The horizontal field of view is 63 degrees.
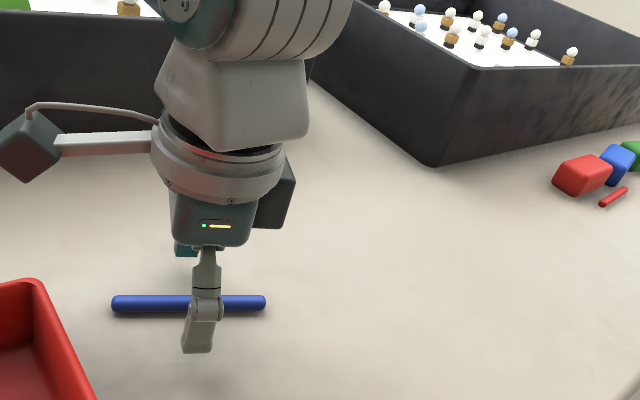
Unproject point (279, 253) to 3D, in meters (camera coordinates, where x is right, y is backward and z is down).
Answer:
(-0.032, -0.415, 0.043)

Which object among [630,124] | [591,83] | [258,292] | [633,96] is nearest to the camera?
[258,292]

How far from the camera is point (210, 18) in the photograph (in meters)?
0.197

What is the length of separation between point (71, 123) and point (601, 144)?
82.1 centimetres

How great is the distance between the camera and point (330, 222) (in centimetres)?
47.0

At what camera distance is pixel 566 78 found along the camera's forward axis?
69.5cm

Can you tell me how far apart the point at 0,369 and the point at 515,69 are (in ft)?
1.835

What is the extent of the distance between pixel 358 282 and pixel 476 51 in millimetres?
853

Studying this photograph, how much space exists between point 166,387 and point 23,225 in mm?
164

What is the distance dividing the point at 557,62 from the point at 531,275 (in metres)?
0.944

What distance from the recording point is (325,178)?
1.741ft

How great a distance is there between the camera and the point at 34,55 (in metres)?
0.379

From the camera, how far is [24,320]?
278 mm

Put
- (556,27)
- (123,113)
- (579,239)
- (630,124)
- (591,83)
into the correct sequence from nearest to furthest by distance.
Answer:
1. (123,113)
2. (579,239)
3. (591,83)
4. (630,124)
5. (556,27)

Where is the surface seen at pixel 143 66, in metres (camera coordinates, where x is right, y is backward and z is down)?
(-0.149, -0.438, -0.113)

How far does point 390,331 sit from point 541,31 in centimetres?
118.4

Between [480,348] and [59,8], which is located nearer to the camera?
[480,348]

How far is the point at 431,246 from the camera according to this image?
0.484 metres

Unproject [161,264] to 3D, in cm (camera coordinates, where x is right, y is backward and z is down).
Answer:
(-11.3, -36.9, 4.6)

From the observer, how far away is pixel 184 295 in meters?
0.339

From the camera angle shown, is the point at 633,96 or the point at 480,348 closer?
the point at 480,348

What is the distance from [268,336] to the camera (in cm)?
34.4

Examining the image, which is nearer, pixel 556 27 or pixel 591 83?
pixel 591 83
